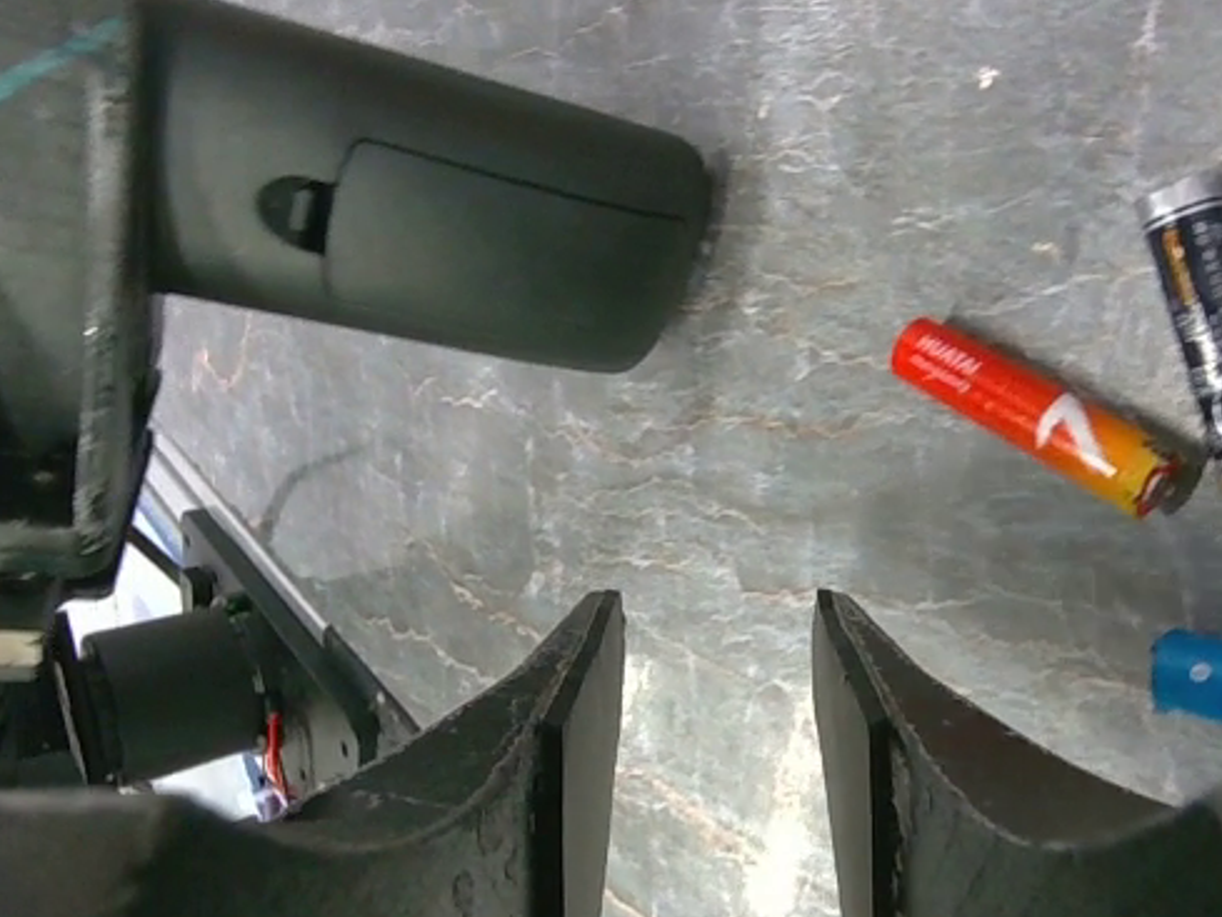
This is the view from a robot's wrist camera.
How long is the red-orange battery located at 1108,456 at its longest point, in meters?
0.044
Tell me the distance between the camera and the red-orange battery located at 1108,456. Answer in meters.
0.124
